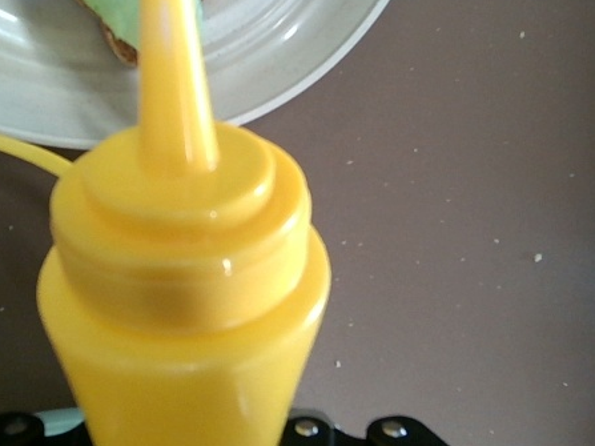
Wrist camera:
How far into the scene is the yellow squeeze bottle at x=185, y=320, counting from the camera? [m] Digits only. 0.071
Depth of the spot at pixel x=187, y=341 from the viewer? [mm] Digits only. 71
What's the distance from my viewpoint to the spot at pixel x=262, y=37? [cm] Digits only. 16.4
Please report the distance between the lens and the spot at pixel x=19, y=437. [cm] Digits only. 10.2
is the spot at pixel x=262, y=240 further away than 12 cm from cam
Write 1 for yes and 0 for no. 0
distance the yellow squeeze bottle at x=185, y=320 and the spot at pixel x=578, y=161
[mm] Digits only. 265
